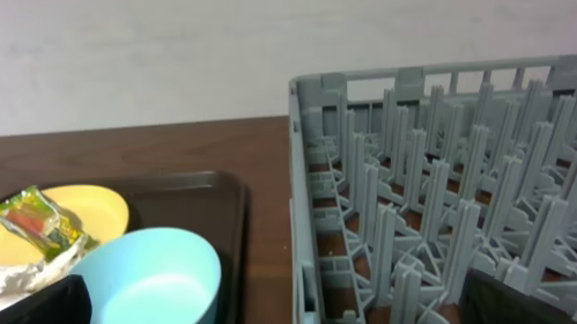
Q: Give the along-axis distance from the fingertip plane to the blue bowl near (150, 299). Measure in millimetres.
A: About 156 millimetres.
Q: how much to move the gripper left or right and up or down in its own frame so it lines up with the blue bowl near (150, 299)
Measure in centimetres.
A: Left: 9.4 centimetres, down: 14.7 centimetres.
